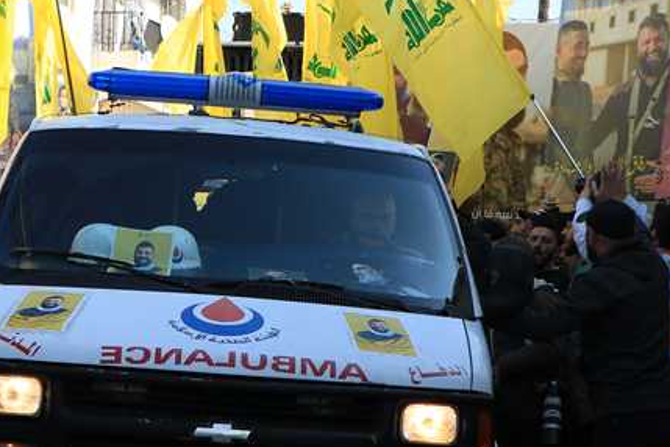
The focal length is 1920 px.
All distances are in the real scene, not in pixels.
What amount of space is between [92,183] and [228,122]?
806 mm

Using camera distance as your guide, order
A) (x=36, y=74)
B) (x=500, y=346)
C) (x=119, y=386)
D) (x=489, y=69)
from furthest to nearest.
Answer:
(x=36, y=74) > (x=489, y=69) > (x=500, y=346) > (x=119, y=386)

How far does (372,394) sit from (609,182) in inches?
214

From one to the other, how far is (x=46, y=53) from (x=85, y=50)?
67.9ft

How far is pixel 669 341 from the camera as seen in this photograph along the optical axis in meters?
8.62

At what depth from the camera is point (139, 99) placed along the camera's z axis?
30.4ft

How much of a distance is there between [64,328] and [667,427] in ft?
9.06

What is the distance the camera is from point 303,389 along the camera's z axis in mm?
6855

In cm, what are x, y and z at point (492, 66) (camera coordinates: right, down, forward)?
(108, -108, 1341)

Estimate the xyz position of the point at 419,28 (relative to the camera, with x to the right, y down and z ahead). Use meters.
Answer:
(0.60, -1.40, 13.95)

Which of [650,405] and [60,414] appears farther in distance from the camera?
[650,405]

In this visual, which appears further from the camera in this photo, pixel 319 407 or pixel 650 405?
pixel 650 405

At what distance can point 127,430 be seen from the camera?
682cm

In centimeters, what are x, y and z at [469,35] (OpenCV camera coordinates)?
(93, -132, 1357)

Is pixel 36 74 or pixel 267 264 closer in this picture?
pixel 267 264

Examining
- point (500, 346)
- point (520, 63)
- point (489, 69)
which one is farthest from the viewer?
point (520, 63)

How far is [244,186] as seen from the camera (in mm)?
7822

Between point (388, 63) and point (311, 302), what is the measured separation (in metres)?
8.42

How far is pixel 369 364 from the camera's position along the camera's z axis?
22.7 feet

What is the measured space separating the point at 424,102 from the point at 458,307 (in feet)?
20.2

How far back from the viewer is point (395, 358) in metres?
7.00

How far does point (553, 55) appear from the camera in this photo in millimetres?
36157

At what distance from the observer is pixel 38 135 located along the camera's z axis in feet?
26.5
